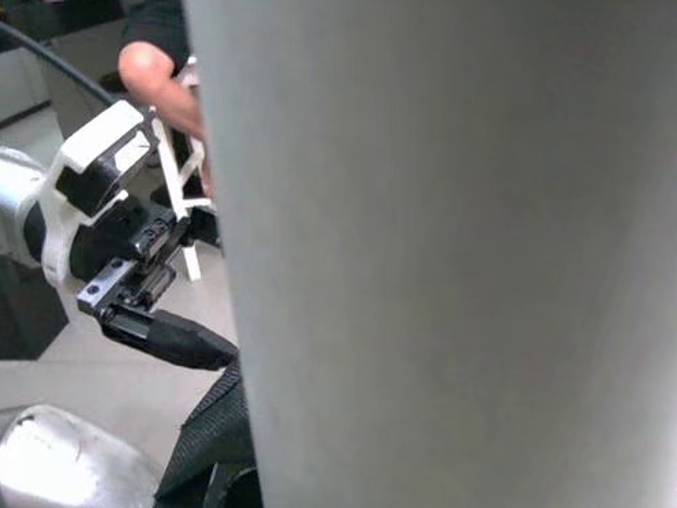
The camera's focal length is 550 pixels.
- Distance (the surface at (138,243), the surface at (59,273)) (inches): 1.9
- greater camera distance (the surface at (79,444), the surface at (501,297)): surface at (79,444)
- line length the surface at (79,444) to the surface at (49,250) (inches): 5.0
